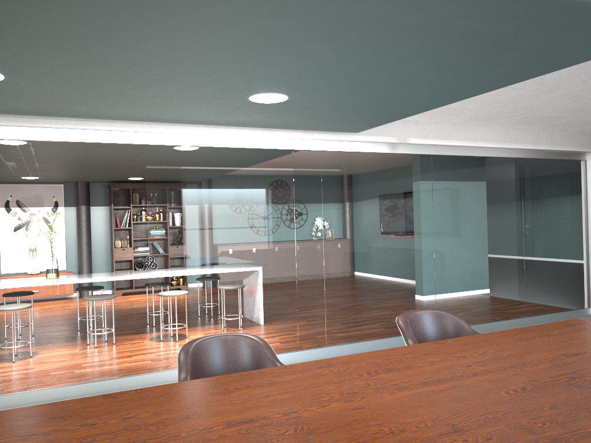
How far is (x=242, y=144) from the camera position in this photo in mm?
4311

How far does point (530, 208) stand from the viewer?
18.9ft

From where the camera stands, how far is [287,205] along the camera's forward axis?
14.8ft

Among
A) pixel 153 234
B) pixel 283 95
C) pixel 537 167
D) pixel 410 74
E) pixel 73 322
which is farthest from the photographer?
pixel 73 322

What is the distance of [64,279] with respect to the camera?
538 centimetres

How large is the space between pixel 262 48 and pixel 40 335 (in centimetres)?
503

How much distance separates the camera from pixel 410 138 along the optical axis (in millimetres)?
4965

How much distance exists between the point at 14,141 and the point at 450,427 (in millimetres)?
4513

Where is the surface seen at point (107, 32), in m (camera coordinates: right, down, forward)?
(-0.76, -0.76, 2.06)

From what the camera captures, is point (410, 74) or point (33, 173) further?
point (33, 173)

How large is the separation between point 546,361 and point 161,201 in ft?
9.89

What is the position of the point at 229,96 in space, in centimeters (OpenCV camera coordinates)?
(-41, -78, 318)

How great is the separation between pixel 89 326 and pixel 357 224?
12.4 feet

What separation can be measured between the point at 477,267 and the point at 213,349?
3957 mm

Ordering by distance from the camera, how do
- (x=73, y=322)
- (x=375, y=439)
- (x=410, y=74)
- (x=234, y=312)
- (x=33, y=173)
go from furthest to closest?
(x=33, y=173) > (x=73, y=322) > (x=234, y=312) > (x=410, y=74) > (x=375, y=439)

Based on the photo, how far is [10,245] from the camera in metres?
8.69

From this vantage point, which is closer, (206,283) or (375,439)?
(375,439)

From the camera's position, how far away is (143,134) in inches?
156

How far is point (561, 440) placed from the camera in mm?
1227

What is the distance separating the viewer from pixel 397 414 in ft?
4.67

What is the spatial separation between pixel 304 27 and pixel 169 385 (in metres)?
1.46

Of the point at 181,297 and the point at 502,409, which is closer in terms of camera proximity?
the point at 502,409

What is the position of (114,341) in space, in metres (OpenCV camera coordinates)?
(-1.91, 1.27, 5.39)
